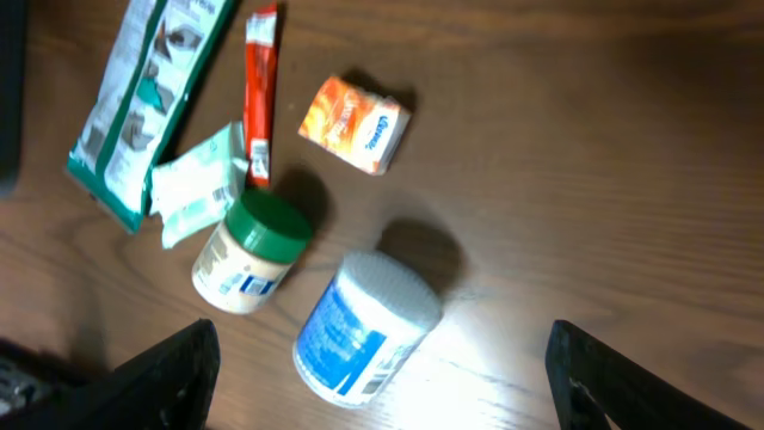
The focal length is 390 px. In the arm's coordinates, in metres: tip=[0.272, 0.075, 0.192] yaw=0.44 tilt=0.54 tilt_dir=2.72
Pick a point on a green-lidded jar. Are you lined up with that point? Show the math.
Green-lidded jar: pixel (258, 240)
Going straight down, the gripper lands at: (480, 253)
Offset right in the image ≈ -0.151 m
Offset up in the image ≈ 0.009 m
Image right, in the arm's axes = (cos(yaw), sin(yaw)) = (cos(0.44), sin(0.44)) = (0.905, 0.426)
Image up, in the arm's axes = (-sin(yaw), cos(yaw)) = (-0.426, 0.905)
Move = offset right * image right + offset up * image up = -0.151 * (0.905, 0.426) + 0.009 * (-0.426, 0.905) = (-0.140, -0.056) m
New position = tip + move = (0.272, 0.075) + (-0.140, -0.056) = (0.132, 0.019) m
Distance to move = sqrt((-0.140)^2 + (-0.056)^2) = 0.151 m
Lined up (within 0.02 m)? 0.151 >= 0.02, so no
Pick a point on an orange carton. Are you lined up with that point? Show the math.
Orange carton: pixel (353, 123)
Going straight down, the gripper lands at: (480, 253)
Offset right in the image ≈ -0.087 m
Offset up in the image ≈ 0.094 m
Image right, in the arm's axes = (cos(yaw), sin(yaw)) = (cos(0.44), sin(0.44)) = (0.905, 0.426)
Image up, in the arm's axes = (-sin(yaw), cos(yaw)) = (-0.426, 0.905)
Move = offset right * image right + offset up * image up = -0.087 * (0.905, 0.426) + 0.094 * (-0.426, 0.905) = (-0.119, 0.048) m
New position = tip + move = (0.272, 0.075) + (-0.119, 0.048) = (0.153, 0.123) m
Distance to move = sqrt((-0.119)^2 + 0.048^2) = 0.128 m
Lined up (within 0.02 m)? 0.128 >= 0.02, so no
